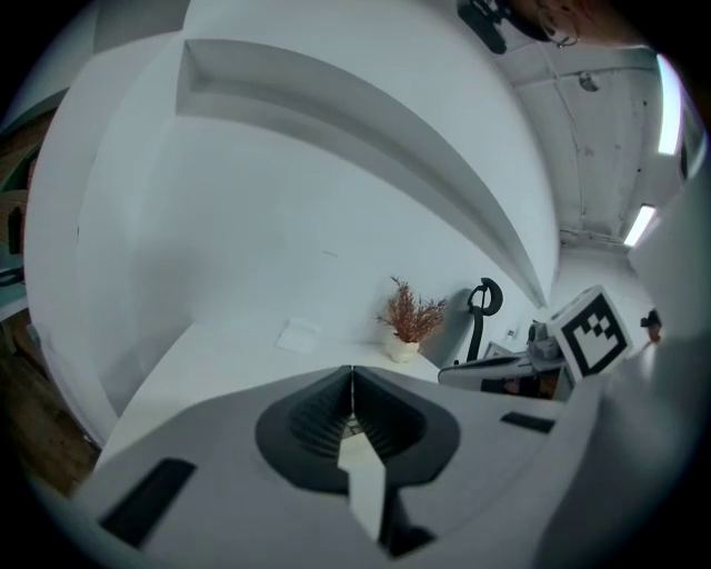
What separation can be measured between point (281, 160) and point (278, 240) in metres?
0.22

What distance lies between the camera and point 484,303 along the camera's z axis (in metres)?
0.77

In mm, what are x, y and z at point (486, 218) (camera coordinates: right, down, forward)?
(705, -359, 740)

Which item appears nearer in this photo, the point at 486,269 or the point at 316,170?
the point at 316,170

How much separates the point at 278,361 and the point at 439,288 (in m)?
0.69

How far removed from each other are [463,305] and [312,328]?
0.83 metres

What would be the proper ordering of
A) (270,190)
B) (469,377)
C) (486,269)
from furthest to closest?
(486,269) > (270,190) > (469,377)

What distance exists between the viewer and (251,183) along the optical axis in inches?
13.59

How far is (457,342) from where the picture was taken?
0.94m

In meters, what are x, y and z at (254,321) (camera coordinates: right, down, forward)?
(-0.287, 0.106, 0.430)

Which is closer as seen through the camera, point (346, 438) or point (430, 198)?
point (346, 438)

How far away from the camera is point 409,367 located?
20.61 inches

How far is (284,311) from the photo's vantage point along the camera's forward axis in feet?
1.51

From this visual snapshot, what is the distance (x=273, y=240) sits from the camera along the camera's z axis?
1.328ft

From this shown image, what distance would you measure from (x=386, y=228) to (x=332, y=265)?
0.22m

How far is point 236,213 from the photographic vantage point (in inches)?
13.71

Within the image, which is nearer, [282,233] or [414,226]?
[282,233]

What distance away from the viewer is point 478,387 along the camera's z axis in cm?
12.7

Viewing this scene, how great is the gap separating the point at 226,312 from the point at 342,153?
560 millimetres

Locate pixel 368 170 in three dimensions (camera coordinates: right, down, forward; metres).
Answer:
(0.038, -0.355, 0.462)

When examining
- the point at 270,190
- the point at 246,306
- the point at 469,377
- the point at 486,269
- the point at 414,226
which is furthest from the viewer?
the point at 486,269

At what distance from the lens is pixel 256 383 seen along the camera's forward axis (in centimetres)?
27.5

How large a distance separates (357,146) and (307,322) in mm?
568
